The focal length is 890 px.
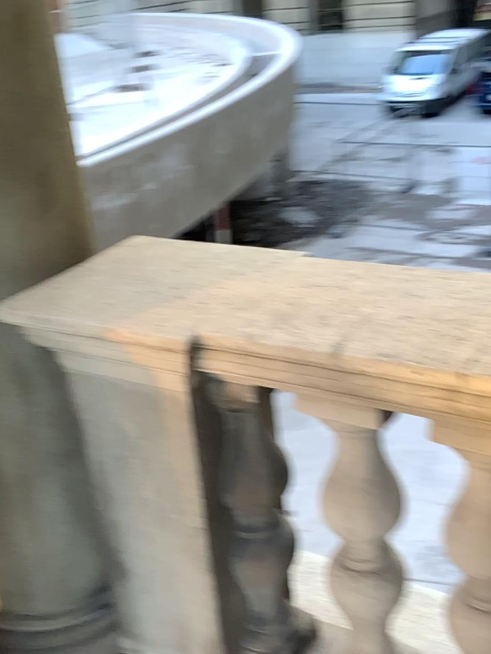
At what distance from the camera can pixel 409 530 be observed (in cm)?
181

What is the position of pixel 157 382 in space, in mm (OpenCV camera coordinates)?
(-146, 92, 1474)

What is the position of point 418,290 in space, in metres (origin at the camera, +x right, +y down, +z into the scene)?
(0.26, -0.06, 1.35)

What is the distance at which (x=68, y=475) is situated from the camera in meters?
1.84

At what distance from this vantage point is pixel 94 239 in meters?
2.18

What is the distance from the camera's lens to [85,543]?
1893 mm

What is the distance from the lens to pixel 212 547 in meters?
1.62

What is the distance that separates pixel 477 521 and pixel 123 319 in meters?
0.63

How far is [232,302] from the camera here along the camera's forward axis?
1.39m

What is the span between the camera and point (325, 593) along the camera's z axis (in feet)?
5.37

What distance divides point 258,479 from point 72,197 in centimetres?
65

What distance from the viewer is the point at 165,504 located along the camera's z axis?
5.25 ft

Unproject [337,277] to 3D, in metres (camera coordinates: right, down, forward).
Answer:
(0.15, -0.08, 1.44)

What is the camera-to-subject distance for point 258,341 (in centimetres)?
130
